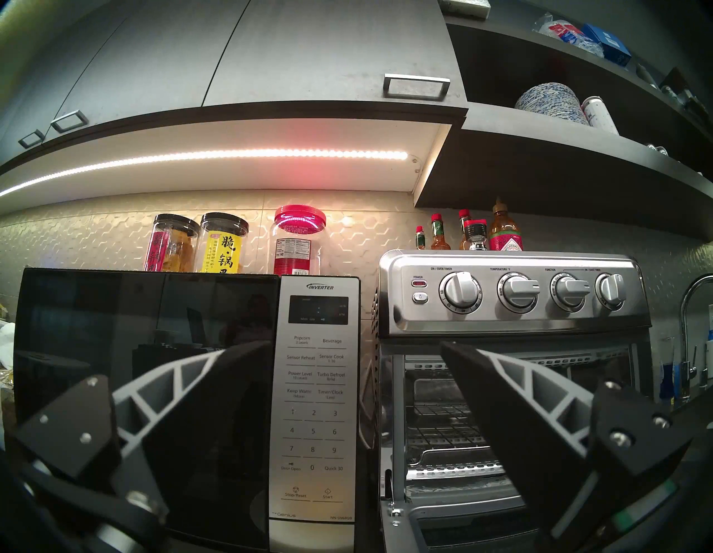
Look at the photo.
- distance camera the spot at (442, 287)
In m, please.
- 0.312 m
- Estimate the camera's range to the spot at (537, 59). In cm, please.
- 62.2 cm
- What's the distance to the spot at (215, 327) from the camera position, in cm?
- 27.5 cm
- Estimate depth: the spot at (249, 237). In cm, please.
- 72.4 cm
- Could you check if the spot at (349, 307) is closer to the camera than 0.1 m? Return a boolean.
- false
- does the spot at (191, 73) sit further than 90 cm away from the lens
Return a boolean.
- false
